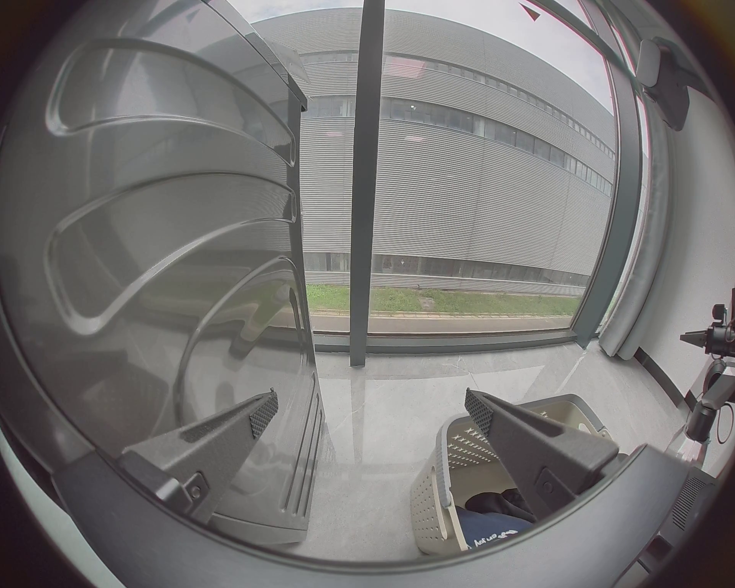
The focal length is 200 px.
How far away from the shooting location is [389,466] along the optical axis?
469mm

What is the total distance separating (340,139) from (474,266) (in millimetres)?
734

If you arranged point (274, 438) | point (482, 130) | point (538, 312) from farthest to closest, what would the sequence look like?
point (538, 312), point (482, 130), point (274, 438)

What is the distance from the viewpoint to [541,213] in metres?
0.697

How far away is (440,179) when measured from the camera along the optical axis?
656 millimetres

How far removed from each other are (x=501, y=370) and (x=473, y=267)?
50.8cm

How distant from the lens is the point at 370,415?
62.7cm

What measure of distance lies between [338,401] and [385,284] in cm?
50.1

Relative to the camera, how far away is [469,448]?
14.00 inches

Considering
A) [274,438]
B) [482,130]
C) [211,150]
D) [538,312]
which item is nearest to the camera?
[211,150]

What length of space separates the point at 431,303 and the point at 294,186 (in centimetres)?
77.5

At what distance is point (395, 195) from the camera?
68.5 centimetres

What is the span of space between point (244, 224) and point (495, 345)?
1.141 metres

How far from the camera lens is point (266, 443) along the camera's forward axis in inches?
7.57

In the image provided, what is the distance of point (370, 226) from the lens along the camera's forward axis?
0.577 meters

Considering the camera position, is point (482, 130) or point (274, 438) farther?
point (482, 130)

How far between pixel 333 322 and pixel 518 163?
1.070 m

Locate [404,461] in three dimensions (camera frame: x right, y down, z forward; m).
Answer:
(0.110, 0.499, 0.481)

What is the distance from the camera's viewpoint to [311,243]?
73.5 centimetres

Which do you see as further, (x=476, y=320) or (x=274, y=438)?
(x=476, y=320)

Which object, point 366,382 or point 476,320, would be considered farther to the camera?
point 476,320

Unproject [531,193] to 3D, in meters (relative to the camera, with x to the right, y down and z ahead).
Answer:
(0.718, -0.439, 0.659)

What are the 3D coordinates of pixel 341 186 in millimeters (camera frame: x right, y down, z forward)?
(-90, -367, 632)
